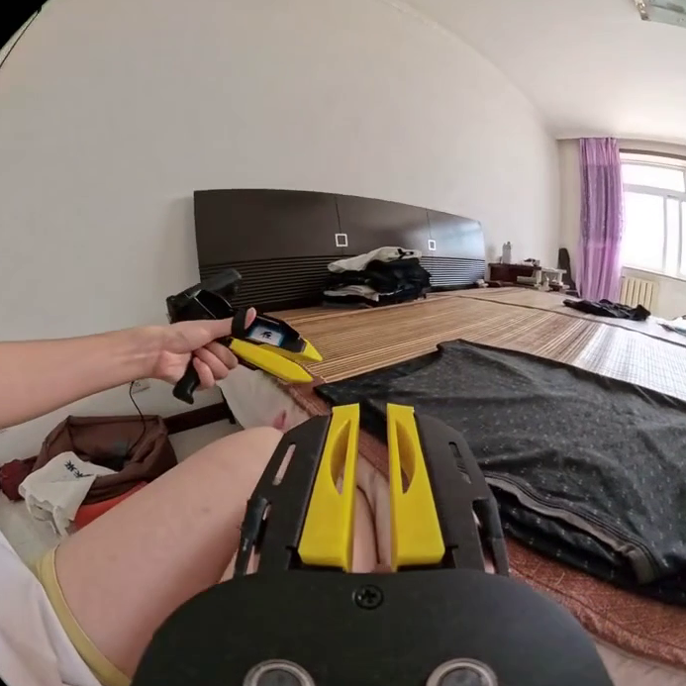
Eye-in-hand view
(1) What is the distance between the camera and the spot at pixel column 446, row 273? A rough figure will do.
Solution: ~205cm
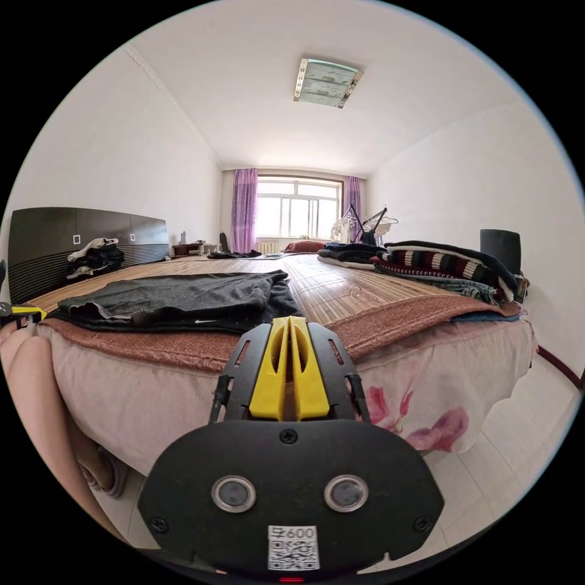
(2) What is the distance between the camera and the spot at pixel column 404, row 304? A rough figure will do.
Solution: ~21cm
